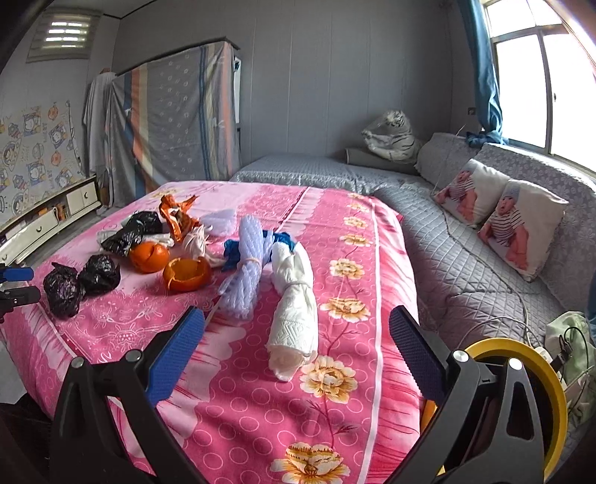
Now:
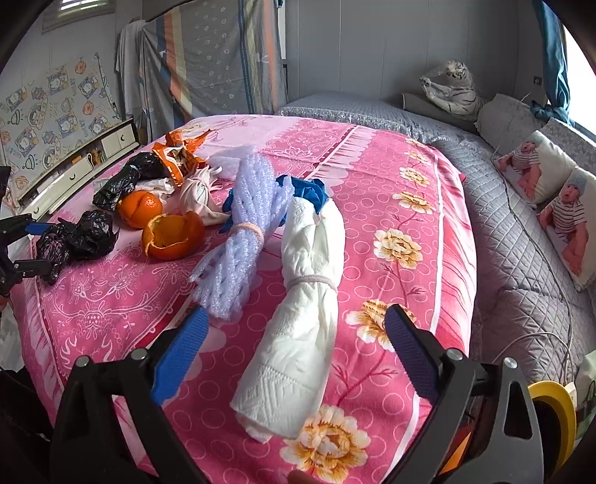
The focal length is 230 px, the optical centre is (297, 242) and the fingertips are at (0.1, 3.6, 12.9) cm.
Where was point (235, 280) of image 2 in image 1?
[252, 289]
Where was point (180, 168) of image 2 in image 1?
[179, 225]
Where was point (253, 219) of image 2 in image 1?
[255, 255]
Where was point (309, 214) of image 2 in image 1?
[287, 251]
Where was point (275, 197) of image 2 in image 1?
[264, 243]
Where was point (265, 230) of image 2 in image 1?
[261, 263]
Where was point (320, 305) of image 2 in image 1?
[305, 295]
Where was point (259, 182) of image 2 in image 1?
[255, 232]
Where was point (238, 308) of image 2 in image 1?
[252, 310]
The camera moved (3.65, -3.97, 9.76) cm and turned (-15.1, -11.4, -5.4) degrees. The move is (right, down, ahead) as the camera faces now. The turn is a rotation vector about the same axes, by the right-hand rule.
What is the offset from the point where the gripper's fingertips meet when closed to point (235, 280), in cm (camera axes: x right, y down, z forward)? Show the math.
Match in image 1: (252, 289)
Lens distortion: small
Without the rotation = (252, 289) rotated by (15.1, 11.4, 5.4) degrees = (298, 225)
Shift in x = 298 - 235 = 63 px
Pixels from centre = 298 - 297 = 1 px
Depth = (focal length × move right - pixels from centre × move ahead) / shift = (230 × 3.65 - 1 × 9.76) / 63 = (839.5 - 9.76) / 63 = 829.74 / 63 = 13.2 cm
Right of the camera ≈ -3.7 cm
Down from the camera ≈ 2.3 cm
Offset = (right, down, depth) - fingertips = (-3.7, 2.3, 13.2) - (0.1, 3.6, 12.9) = (-3.8, -1.3, 0.3) cm
Between the fingers? maybe
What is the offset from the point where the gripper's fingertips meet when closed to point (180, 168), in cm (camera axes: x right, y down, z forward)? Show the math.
Match in image 1: (179, 225)
Lens distortion: large, but it has little effect on this depth
Without the rotation = (179, 225) rotated by (15.1, 11.4, 5.4) degrees = (232, 156)
Shift in x = 232 - 180 = 52 px
Pixels from centre = 232 - 297 = -65 px
Depth = (focal length × move right - pixels from centre × move ahead) / shift = (230 × 3.65 - (-65) × 9.76) / 52 = (839.5 - (-634.4)) / 52 = 1473.9 / 52 = 28.3 cm
Right of the camera ≈ -16.7 cm
Down from the camera ≈ -10.5 cm
Offset = (right, down, depth) - fingertips = (-16.7, -10.5, 28.3) - (0.1, 3.6, 12.9) = (-16.8, -14.1, 15.4) cm
Between the fingers? no
